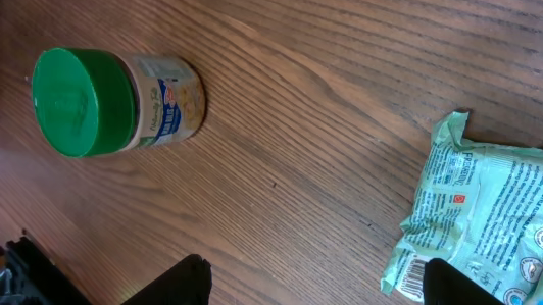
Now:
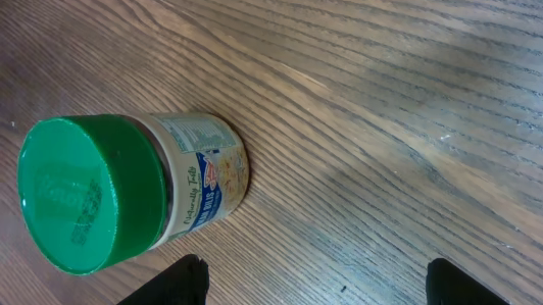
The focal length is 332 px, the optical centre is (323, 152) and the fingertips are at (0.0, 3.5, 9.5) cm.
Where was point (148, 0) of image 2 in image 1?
out of view
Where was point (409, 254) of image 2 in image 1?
[316, 153]
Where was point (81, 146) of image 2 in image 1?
[72, 66]
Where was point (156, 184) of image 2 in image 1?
[126, 95]
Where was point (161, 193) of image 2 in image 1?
[130, 102]
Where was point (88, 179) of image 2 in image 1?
[79, 89]
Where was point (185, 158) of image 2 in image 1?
[148, 81]
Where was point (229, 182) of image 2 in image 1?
[186, 104]
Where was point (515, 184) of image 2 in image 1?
[381, 93]
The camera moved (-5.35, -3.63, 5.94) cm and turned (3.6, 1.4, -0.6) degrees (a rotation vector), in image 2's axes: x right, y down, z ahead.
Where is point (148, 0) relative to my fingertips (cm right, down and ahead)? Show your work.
Match in image 1: out of view, so can't triangulate
Depth: about 21.7 cm
Right of the camera: about -11.6 cm
Down from the camera: about -10.1 cm
From the fingertips = (right, down, depth) - fingertips = (-11.6, -10.1, 21.7) - (0.0, 3.5, 9.5) = (-11.6, -13.6, 12.2) cm
Between the fingers? no
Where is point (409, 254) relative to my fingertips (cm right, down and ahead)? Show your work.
Match in image 1: (316, 153)
Lens distortion: small
Corrected for the turn = (316, 153) rotated by (-3.6, -1.4, 0.6) degrees = (308, 174)
Disparity in x = 308 - 409 = -101 px
Pixels from centre = 308 - 323 = -15 px
Depth = (focal length * move right - pixels from centre * move ahead) / disparity = (332 * (-5.35) - (-15) * 5.94) / (-101) = (-1776.2 - (-89.1)) / (-101) = -1687.1 / (-101) = 16.7 cm
Right of the camera = (x - centre x) * depth / focal length = (409 - 323) * 16.7 / 332 = 4.3 cm
Down from the camera = (y - centre y) * depth / focal length = (254 - 152) * 16.7 / 332 = 5.1 cm
From the fingertips = (right, down, depth) - fingertips = (4.3, 5.1, 16.7) - (0.0, 3.5, 9.5) = (4.3, 1.6, 7.2) cm
Between the fingers? no
